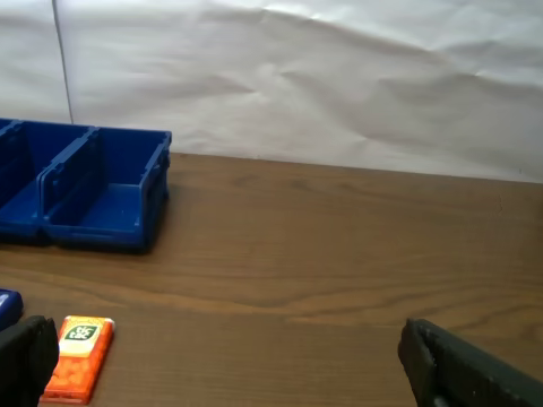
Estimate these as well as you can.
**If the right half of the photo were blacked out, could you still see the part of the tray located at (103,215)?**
Yes.

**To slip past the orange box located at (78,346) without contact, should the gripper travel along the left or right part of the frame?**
Right.

